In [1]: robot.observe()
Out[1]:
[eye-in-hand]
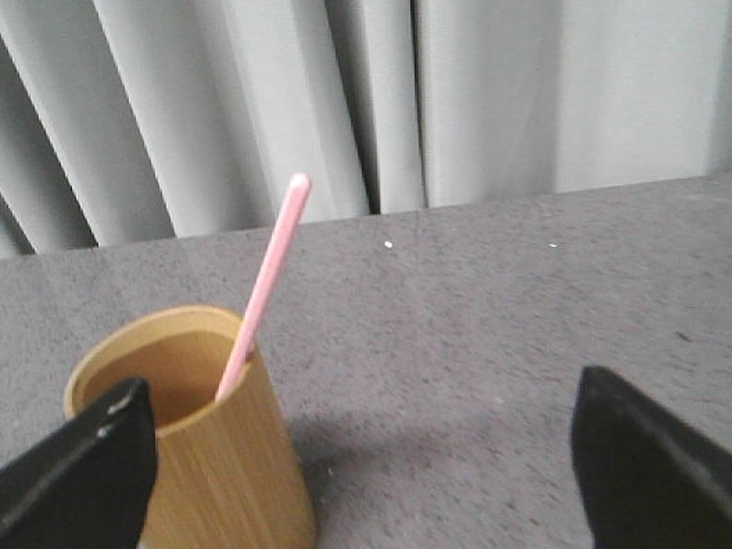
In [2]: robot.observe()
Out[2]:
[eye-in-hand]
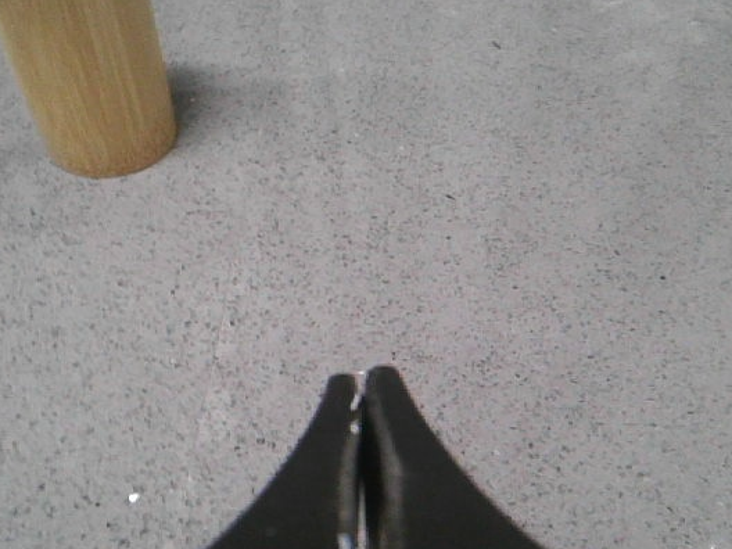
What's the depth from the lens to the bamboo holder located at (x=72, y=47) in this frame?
About 33.6cm from the camera.

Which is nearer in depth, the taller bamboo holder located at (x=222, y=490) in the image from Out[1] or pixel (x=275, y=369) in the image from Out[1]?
Going with the taller bamboo holder located at (x=222, y=490) in the image from Out[1].

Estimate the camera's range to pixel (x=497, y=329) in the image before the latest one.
Close to 47.3cm.

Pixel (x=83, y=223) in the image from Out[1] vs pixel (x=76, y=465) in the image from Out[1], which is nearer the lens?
That's pixel (x=76, y=465) in the image from Out[1].

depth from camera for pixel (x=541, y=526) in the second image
Close to 29.0cm.

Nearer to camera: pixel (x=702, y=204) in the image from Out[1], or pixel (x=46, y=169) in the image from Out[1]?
Pretty sure it's pixel (x=702, y=204) in the image from Out[1].

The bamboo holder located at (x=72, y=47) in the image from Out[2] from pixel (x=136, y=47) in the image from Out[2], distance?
Somewhere around 3.3cm.

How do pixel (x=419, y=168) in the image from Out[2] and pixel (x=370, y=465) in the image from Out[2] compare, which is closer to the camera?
That would be pixel (x=370, y=465) in the image from Out[2].

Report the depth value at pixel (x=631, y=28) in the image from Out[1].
I'd say 53.1cm.

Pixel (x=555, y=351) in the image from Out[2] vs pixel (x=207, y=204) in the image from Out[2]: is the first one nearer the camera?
yes

